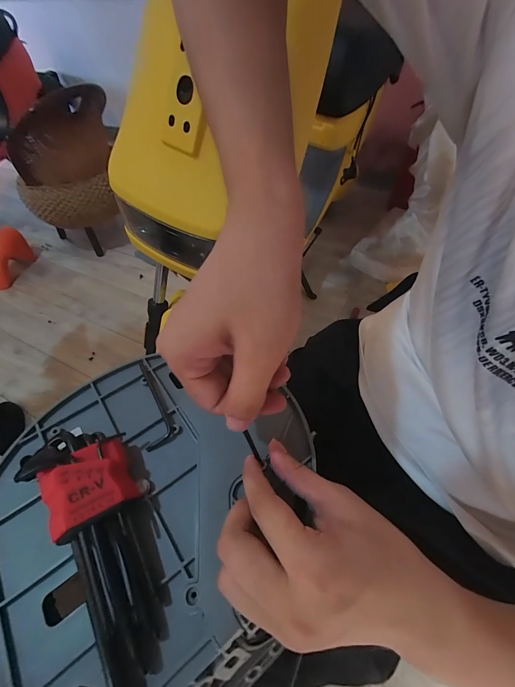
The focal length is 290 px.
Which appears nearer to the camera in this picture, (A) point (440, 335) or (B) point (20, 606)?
(B) point (20, 606)

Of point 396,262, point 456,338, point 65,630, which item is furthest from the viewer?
point 396,262

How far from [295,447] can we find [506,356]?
0.543 feet

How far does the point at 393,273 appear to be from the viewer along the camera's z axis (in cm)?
109.6

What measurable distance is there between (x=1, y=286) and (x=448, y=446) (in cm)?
171.9

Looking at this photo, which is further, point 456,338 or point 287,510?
point 456,338

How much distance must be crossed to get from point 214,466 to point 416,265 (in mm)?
1099

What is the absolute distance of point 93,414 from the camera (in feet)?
0.816

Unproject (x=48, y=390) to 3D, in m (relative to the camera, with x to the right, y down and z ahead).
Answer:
(-0.735, 0.167, 0.992)

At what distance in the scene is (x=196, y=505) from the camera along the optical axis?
0.206 m

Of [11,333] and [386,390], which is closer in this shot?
[386,390]

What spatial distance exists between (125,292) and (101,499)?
4.019ft

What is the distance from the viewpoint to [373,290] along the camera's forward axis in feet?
3.899

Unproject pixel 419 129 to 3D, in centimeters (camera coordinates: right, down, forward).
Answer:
(56.3, -74.2, 103.5)

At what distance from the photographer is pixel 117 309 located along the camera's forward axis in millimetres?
1208

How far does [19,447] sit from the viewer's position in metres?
0.225

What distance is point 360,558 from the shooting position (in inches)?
5.87

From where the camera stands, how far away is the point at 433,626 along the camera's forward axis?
0.502 feet

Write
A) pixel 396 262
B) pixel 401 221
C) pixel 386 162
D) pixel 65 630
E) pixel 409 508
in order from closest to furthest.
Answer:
pixel 65 630, pixel 409 508, pixel 396 262, pixel 401 221, pixel 386 162

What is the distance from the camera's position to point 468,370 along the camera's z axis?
0.243 meters

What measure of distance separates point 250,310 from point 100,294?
4.362ft

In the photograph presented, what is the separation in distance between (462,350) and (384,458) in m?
0.171

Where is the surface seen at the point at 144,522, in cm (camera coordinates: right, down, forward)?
(-8.1, 12.8, 20.0)
